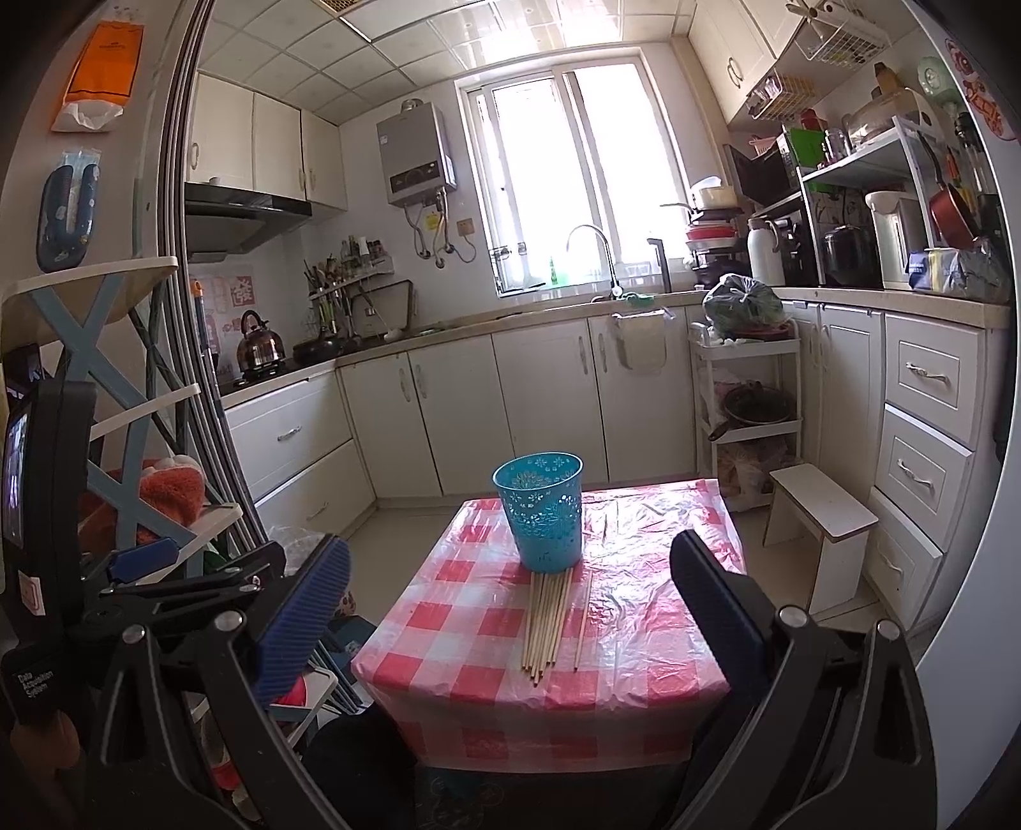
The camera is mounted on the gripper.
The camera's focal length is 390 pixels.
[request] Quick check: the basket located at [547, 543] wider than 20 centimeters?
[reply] no
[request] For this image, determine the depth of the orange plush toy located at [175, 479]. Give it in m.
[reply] 0.327
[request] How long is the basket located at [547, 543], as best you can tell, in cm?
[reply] 19.1
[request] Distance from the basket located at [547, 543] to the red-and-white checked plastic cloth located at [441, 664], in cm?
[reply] 23.4
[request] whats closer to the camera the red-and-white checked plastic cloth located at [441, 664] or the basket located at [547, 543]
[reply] red-and-white checked plastic cloth
